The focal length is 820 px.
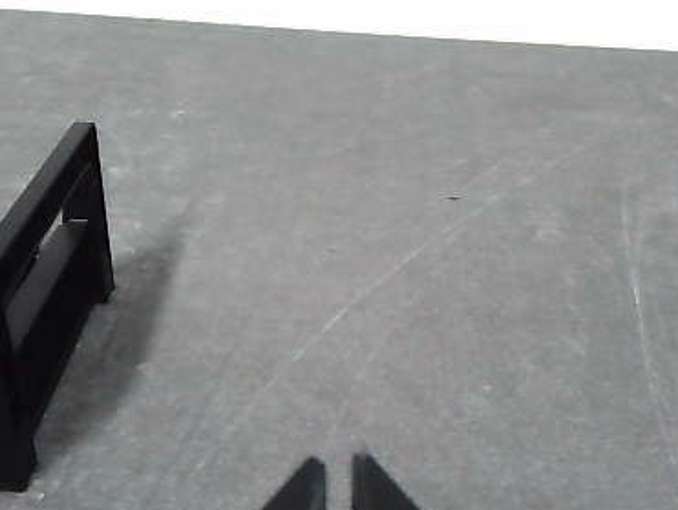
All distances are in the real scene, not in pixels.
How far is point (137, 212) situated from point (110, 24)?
1.062 feet

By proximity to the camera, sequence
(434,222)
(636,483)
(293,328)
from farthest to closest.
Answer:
(434,222), (293,328), (636,483)

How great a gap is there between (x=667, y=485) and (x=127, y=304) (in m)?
0.227

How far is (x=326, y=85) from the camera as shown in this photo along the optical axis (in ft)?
1.970

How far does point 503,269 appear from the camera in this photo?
0.399m

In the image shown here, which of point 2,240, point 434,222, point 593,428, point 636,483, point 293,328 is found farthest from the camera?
point 434,222

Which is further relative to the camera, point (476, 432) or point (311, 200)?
point (311, 200)

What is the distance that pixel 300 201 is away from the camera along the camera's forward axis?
446mm

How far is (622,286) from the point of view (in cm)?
39.4

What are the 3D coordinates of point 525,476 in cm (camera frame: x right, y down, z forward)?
(6.5, 7.7, 28.5)

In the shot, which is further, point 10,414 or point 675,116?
point 675,116

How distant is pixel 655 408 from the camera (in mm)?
319

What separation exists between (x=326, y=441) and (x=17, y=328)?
112 mm

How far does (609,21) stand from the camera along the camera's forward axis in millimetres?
703

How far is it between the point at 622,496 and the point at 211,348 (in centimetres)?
16.5

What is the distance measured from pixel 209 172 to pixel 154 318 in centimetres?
14.1

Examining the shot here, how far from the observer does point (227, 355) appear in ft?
1.089

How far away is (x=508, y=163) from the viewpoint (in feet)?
1.653

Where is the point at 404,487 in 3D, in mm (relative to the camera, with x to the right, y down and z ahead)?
(22, 79, 277)

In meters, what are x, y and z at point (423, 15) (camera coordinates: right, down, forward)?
(0.071, -0.202, 0.706)

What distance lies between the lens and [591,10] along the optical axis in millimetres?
699

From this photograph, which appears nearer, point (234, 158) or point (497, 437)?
point (497, 437)
